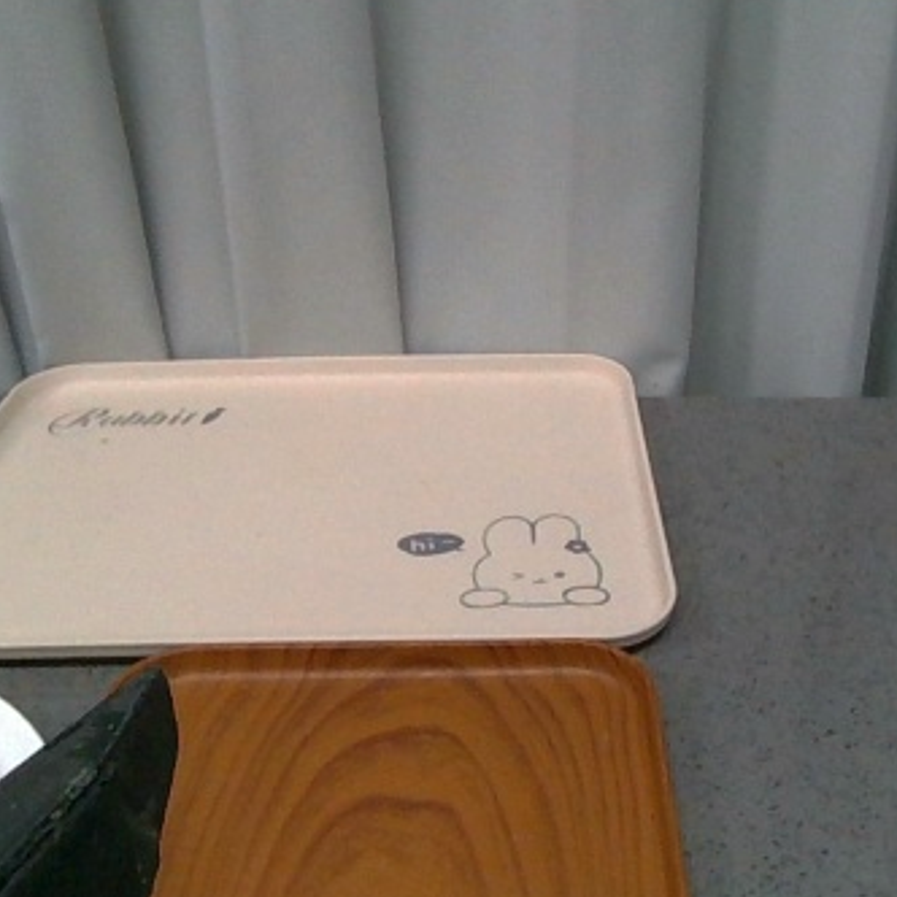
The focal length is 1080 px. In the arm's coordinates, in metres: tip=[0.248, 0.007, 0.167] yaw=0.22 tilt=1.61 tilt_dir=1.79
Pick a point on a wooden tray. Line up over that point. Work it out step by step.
Wooden tray: pixel (403, 876)
Where the gripper would land: below the picture
Error right in the picture ≈ -0.052 m
Error up in the picture ≈ 0.177 m
Picture right, in the arm's axes = (cos(yaw), sin(yaw)) = (cos(0.22), sin(0.22)) = (0.976, 0.218)
Picture up, in the arm's axes = (-sin(yaw), cos(yaw)) = (-0.218, 0.976)
Move = error right * picture right + error up * picture up = -0.052 * (0.976, 0.218) + 0.177 * (-0.218, 0.976) = (-0.089, 0.161) m
Target = tip + move = (0.248, 0.007) + (-0.089, 0.161) = (0.159, 0.168) m
Distance to move = sqrt((-0.089)^2 + 0.161^2) = 0.184 m
Lined up before the move (within 0.02 m)? 0.184 >= 0.02, so no
